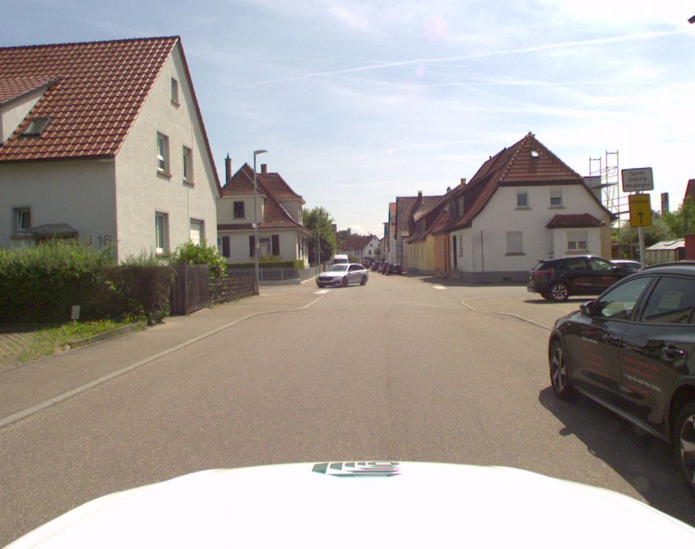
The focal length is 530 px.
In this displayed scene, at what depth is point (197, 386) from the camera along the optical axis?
22.1 ft

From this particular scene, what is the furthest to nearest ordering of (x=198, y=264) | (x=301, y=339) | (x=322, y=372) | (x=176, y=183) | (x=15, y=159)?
(x=176, y=183)
(x=198, y=264)
(x=15, y=159)
(x=301, y=339)
(x=322, y=372)

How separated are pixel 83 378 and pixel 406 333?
641 cm

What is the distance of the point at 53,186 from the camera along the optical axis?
14922 millimetres

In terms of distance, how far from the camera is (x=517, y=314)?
1526 cm

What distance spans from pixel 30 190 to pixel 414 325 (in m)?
11.3

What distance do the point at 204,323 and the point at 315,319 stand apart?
2.93 metres

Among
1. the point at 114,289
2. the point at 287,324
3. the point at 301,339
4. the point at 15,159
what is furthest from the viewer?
the point at 15,159

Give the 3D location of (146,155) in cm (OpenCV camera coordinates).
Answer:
(-636, -374, 1679)

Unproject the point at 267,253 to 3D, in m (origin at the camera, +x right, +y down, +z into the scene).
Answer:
(-6.46, -1.70, 42.87)

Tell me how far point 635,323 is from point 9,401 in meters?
6.47

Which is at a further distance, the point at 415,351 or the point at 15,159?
the point at 15,159

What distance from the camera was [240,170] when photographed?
1733 inches

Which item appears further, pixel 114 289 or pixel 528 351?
pixel 114 289

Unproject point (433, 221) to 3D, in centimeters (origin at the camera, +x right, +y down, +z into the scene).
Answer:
(928, -567, 5730)

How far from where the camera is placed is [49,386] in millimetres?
6665

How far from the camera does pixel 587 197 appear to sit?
33.3 metres

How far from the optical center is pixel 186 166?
68.4 feet

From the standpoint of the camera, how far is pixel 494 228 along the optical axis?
33374mm

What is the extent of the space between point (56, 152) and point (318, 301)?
395 inches

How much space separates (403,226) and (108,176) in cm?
6493

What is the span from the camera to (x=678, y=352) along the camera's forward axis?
355 cm

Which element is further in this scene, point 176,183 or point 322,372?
point 176,183
